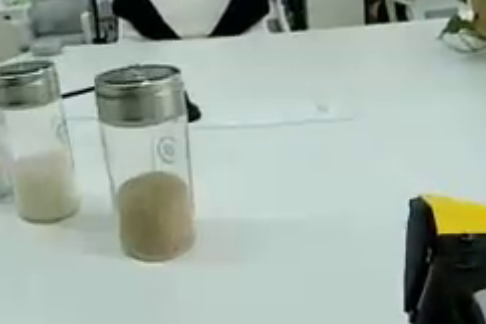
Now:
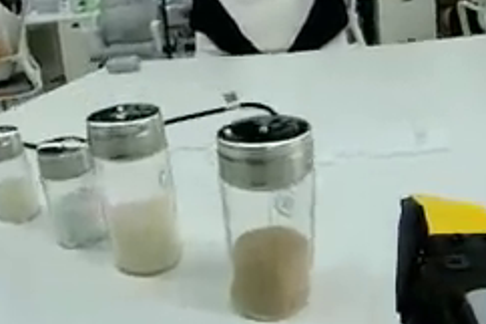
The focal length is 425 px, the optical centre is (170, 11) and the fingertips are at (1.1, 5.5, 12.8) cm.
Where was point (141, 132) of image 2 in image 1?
[35, 81]
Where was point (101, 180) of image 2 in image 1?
[6, 135]
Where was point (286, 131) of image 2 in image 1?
[158, 74]
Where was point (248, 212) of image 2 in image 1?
[127, 154]
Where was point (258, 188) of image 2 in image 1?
[131, 124]
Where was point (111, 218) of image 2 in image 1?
[14, 172]
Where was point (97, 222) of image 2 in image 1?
[3, 177]
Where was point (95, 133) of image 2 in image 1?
out of view
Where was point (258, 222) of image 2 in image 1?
[141, 168]
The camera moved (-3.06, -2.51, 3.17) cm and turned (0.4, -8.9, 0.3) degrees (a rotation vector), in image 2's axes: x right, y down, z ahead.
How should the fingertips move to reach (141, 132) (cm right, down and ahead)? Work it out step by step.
Same point in image 1: (35, 81)
Lens distortion: small
Corrected for the turn = (35, 81) rotated by (-0.4, 8.9, -0.3) degrees = (105, 82)
Disparity in y = 82 - 132 = -50 px
Pixels from centre = 82 - 11 = 71 px
Depth = (focal length * move down - pixels from centre * move ahead) / disparity = (425 * (-2.51) - 71 * 3.17) / (-50) = (-1066.75 - 225.07) / (-50) = -1291.82 / (-50) = 25.8 cm
Right of the camera ~ -1.8 cm
Down from the camera ~ 7.5 cm
From the fingertips = (right, down, depth) - fingertips = (-1.8, 7.5, 25.8) - (1.1, 5.5, 12.8) = (-2.9, 2.0, 13.0) cm
Between the fingers? no
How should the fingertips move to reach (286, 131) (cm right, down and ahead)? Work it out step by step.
Same point in image 1: (158, 74)
Lens distortion: too large to triangulate
Depth ~ 21.1 cm
Right of the camera ~ 6.1 cm
Down from the camera ~ 6.3 cm
From the fingertips = (right, down, depth) - fingertips = (6.1, 6.3, 21.1) - (1.1, 5.5, 12.8) = (5.0, 0.8, 8.3) cm
Between the fingers? no
